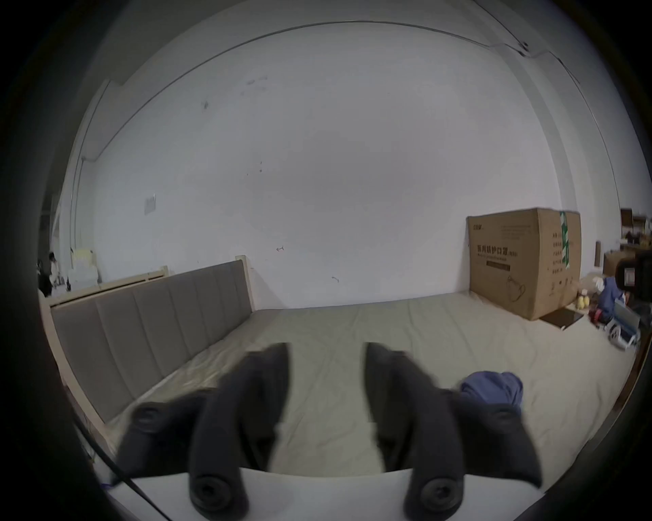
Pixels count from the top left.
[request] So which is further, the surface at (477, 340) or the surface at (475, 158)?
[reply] It's the surface at (475, 158).
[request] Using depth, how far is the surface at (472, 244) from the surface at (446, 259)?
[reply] About 21.5 centimeters, straight-line.
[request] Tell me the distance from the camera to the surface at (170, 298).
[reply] 58.1 centimeters or so.
